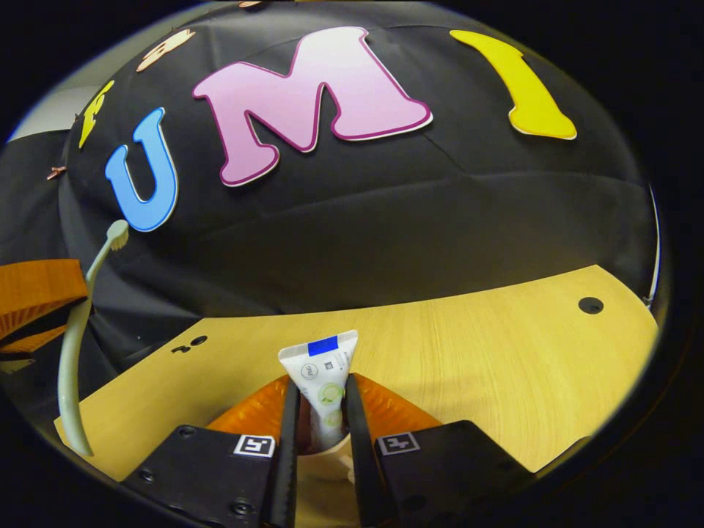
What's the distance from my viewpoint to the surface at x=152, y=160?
32 centimeters
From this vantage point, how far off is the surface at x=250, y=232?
40 centimeters
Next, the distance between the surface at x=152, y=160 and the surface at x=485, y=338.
72 centimeters
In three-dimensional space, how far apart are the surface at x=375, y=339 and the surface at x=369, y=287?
12 centimeters
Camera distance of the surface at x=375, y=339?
36 centimeters
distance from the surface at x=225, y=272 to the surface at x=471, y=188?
52 centimeters
